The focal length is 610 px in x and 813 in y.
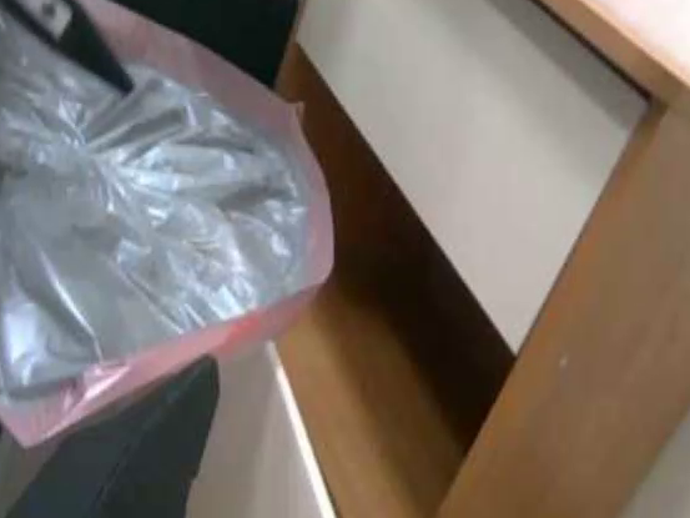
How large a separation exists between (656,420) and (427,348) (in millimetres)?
293

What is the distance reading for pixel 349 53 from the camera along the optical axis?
56.2 centimetres

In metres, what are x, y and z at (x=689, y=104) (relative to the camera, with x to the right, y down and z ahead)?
(0.196, -0.067, 0.325)

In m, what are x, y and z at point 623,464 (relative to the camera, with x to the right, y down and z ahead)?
(0.282, 0.157, 0.580)

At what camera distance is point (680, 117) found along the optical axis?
0.330m

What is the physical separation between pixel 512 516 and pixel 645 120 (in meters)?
0.282

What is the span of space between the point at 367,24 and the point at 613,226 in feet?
0.900

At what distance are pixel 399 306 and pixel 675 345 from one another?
386mm

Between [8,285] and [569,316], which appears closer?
[8,285]

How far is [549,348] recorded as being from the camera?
387mm

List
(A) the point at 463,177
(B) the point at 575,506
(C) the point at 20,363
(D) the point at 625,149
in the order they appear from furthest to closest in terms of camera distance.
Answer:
(B) the point at 575,506, (A) the point at 463,177, (D) the point at 625,149, (C) the point at 20,363

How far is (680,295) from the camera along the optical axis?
1.473ft

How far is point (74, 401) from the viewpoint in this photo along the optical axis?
221 millimetres

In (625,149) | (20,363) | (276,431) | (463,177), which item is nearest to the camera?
(20,363)

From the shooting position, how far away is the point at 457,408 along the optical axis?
71.9 centimetres

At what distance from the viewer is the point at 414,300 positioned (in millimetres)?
842

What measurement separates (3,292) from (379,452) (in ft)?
1.394

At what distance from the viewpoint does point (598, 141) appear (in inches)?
13.97

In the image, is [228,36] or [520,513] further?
[228,36]

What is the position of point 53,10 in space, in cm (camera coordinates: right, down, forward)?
(-13.8, -8.9, 31.0)

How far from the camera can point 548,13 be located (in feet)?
1.266

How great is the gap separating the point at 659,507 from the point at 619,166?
0.418 metres

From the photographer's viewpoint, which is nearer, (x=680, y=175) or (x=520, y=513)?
(x=680, y=175)
